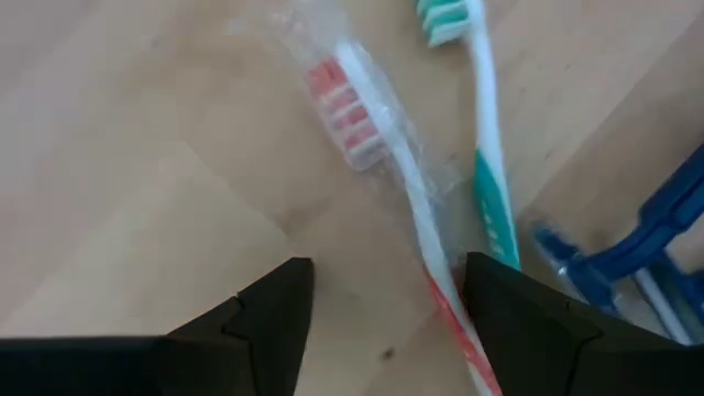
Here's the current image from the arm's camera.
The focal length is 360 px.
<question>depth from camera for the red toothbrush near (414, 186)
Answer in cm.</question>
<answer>~10.5 centimetres</answer>
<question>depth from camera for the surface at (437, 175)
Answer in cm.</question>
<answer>~10.7 centimetres</answer>
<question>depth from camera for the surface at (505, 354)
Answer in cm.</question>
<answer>~8.3 centimetres</answer>
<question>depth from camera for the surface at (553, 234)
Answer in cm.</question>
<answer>~10.7 centimetres</answer>
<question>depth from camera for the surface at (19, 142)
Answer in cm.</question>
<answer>~10.1 centimetres</answer>
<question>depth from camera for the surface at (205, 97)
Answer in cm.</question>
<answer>~10.4 centimetres</answer>
